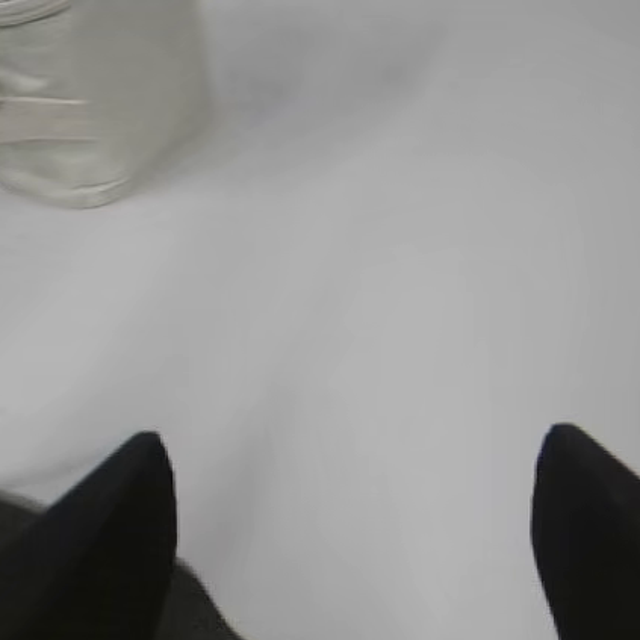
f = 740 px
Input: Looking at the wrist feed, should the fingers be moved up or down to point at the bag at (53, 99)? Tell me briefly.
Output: The gripper should go up.
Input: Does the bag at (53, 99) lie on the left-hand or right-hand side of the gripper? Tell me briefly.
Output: Left, no doubt.
